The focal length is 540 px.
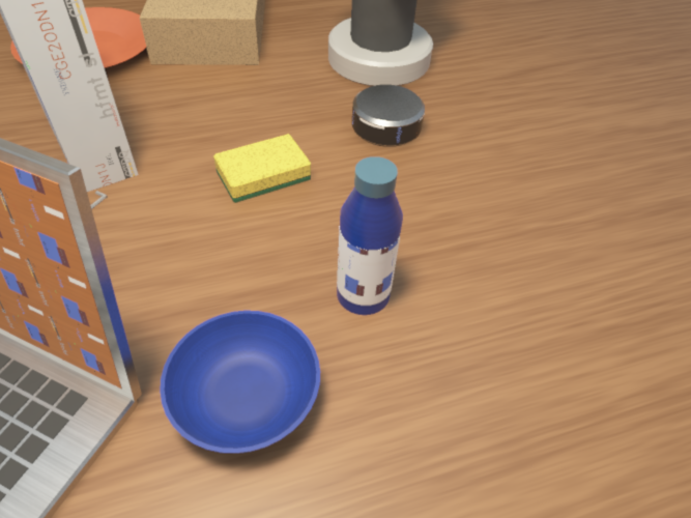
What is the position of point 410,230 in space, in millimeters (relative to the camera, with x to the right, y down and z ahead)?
(66, -29, 541)

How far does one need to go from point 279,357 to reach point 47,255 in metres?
0.185

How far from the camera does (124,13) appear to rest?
30.93 inches

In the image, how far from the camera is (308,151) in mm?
619

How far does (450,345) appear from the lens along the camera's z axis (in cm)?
45.4

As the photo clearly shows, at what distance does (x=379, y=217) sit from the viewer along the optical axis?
1.277 feet

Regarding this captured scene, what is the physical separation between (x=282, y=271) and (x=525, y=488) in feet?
0.875

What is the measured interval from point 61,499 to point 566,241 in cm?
48.2

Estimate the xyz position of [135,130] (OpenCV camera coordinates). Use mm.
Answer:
(-248, -152, 633)

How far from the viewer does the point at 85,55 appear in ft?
1.541

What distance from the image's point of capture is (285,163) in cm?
56.5

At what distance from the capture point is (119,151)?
0.549m

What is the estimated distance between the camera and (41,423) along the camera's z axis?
1.253ft

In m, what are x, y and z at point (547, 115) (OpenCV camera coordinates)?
(0.257, -0.182, 0.686)

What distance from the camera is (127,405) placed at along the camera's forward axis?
1.295ft
